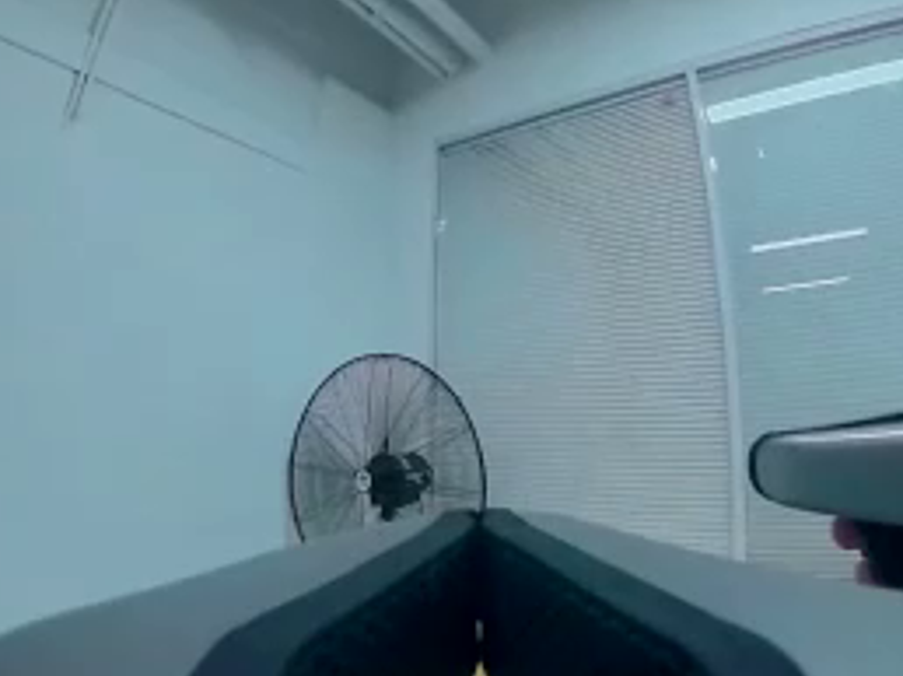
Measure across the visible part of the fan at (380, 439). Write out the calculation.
Real span ≈ 58.7 cm
Opposite edges: (293, 454), (469, 425)
Apparent span = sqrt((469 - 293)^2 + (454 - 425)^2) = 178 px
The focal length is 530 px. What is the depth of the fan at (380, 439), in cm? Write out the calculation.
Distance = focal length * real span / apparent span = 530 * 58.7 / 178 = 174.8 cm
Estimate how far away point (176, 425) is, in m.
1.494
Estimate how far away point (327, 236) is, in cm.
216.7
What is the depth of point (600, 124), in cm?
198.3
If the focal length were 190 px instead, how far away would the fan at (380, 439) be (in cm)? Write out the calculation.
Distance = focal length * real span / apparent span = 190 * 58.7 / 178 = 62.7 cm
